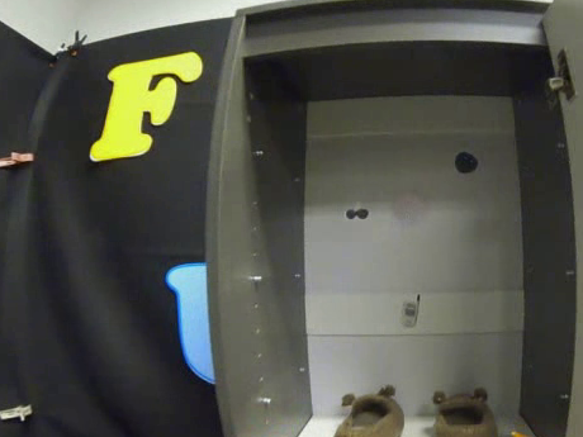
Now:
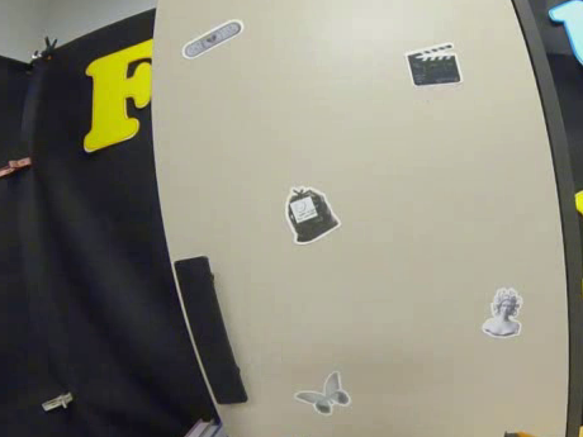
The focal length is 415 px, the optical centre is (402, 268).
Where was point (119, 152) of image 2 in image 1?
[126, 167]
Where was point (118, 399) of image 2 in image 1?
[80, 420]
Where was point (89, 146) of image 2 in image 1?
[95, 154]
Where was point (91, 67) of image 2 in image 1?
[115, 72]
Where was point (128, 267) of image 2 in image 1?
[112, 287]
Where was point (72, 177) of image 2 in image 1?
[72, 184]
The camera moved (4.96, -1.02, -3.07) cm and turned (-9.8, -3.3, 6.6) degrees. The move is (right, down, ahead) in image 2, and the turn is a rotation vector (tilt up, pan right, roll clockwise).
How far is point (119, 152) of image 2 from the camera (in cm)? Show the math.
In image 1: (126, 167)
Lens distortion: too large to triangulate
Depth by eye ≈ 72.7 cm
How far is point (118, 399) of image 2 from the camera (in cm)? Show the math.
In image 1: (80, 420)
Lens distortion: too large to triangulate
Depth by eye ≈ 75.5 cm
